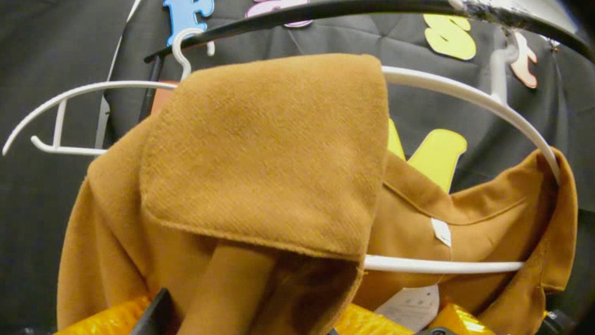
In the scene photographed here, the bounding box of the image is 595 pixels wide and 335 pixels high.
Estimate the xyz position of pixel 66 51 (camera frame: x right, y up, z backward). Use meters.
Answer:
(-0.703, 0.456, -0.505)

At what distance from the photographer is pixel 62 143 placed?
1.873 ft

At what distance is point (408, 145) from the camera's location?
1.997 ft

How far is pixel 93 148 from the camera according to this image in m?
0.67

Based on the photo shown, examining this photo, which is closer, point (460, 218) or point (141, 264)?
point (141, 264)

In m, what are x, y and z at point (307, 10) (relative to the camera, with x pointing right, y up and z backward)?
(0.016, 0.140, -0.171)

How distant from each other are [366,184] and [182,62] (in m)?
0.27

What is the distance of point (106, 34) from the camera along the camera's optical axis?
0.62 meters

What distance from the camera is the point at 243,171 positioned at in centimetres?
6.9

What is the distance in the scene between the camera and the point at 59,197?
0.58 m

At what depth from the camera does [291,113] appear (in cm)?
7.4

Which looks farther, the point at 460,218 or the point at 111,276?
the point at 460,218

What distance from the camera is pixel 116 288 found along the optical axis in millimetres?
90

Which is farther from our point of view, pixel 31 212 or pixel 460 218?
pixel 31 212

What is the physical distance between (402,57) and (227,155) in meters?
0.71

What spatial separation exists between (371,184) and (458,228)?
0.313ft

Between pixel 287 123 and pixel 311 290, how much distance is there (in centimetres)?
6.6

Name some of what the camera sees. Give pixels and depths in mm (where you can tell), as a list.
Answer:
- white hanger (450,89)
- brown jacket (263,158): 70 mm
- black rail (369,6): 142 mm
